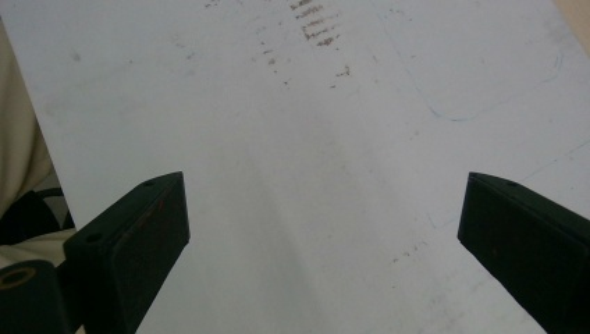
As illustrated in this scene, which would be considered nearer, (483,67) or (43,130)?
(43,130)

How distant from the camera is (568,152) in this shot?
289mm

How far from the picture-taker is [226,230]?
228 millimetres

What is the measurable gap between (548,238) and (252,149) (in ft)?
0.662

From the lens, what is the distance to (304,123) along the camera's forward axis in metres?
0.255

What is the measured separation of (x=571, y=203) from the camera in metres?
0.278

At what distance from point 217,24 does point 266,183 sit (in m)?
0.145

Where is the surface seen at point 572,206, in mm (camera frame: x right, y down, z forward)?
(256, 37, 277)

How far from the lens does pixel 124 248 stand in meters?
0.062

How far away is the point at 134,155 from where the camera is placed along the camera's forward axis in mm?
230

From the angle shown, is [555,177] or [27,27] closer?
[27,27]

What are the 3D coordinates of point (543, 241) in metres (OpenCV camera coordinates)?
(0.056, 0.017, 0.067)

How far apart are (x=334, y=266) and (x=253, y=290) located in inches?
2.51

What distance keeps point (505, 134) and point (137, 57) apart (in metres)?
0.335

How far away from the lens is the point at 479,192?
0.087 meters

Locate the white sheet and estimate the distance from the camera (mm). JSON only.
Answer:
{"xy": [313, 105], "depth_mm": 260}

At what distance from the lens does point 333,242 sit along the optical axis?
0.238m

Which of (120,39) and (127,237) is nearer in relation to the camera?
(127,237)
